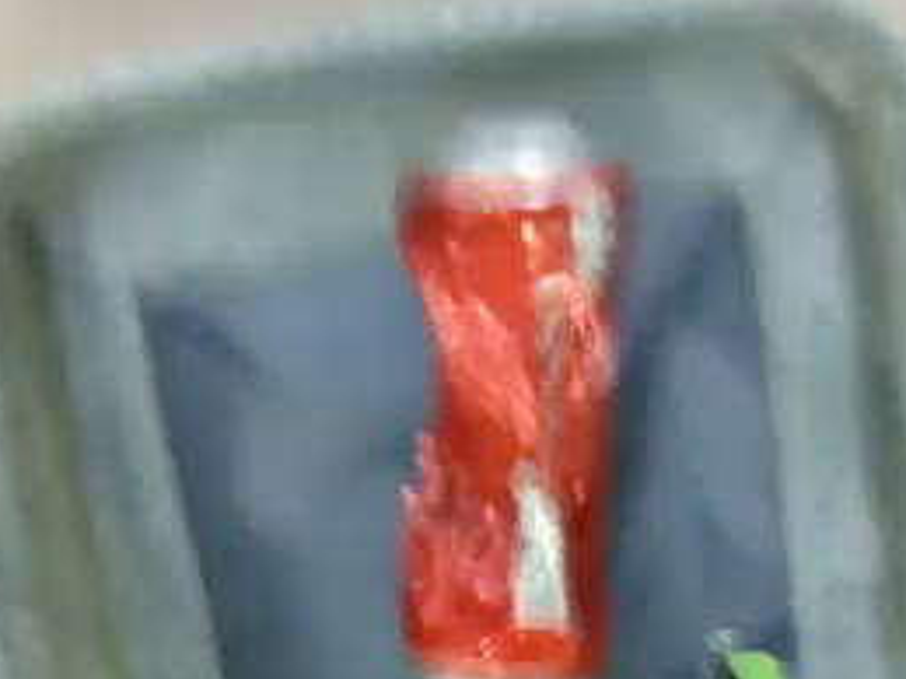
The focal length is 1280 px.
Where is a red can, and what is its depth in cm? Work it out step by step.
Position in the image: (508, 428)
Opposite edges: (428, 418), (613, 418)
Apparent span = 613 - 428 = 185 px
Real span ~ 4.4 cm
Distance = focal length * real span / apparent span = 1280 * 4.4 / 185 = 30.4 cm
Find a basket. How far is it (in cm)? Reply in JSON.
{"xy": [15, 456], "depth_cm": 29.4}
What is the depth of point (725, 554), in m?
0.325
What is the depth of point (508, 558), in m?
0.293
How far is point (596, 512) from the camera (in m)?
0.300
